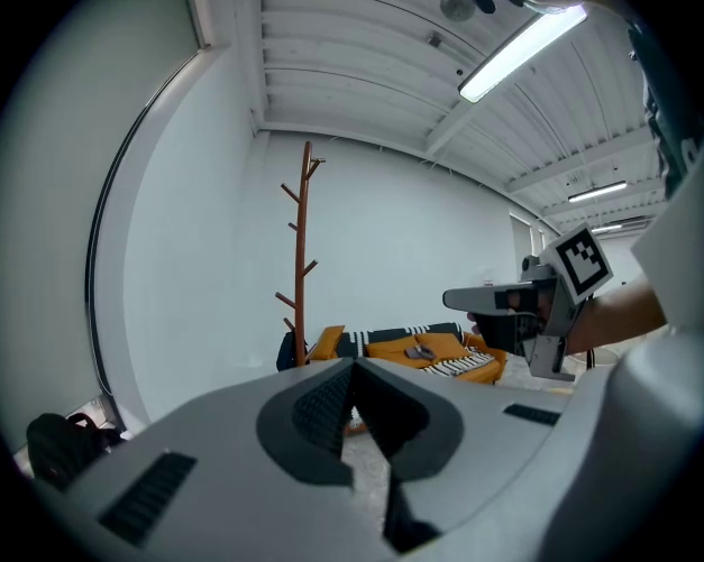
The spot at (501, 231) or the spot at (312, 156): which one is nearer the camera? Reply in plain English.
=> In the comparison between the spot at (501, 231) and the spot at (312, 156), the closer to the camera is the spot at (312, 156).
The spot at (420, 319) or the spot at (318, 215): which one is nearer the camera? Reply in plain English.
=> In the comparison between the spot at (420, 319) and the spot at (318, 215), the closer to the camera is the spot at (318, 215).
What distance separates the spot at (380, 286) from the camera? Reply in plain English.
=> The spot at (380, 286) has a depth from the camera of 1.60 m.
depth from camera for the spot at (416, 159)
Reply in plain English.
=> The spot at (416, 159) sits 1.77 m from the camera.
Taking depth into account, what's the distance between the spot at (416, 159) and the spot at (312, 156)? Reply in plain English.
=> A straight line from the spot at (416, 159) to the spot at (312, 156) would be 1.26 m long.
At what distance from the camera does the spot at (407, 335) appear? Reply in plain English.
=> Measured from the camera, the spot at (407, 335) is 1.59 m away.
